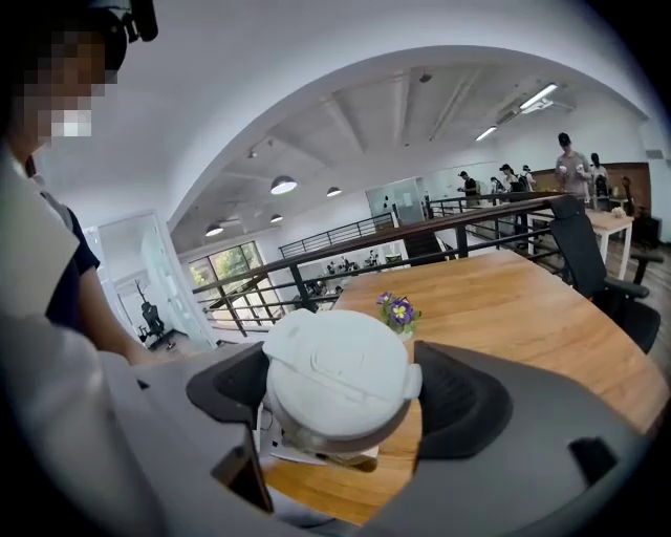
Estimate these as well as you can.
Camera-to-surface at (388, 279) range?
Maybe 82.1 cm.
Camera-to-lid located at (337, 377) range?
Maybe 6.8 cm.
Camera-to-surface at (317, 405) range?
Maybe 6.1 cm.
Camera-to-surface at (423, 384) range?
Maybe 6.9 cm.
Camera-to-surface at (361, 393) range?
Maybe 6.4 cm.
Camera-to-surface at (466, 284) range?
Maybe 54.8 cm.
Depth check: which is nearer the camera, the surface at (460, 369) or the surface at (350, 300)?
The surface at (460, 369) is nearer.
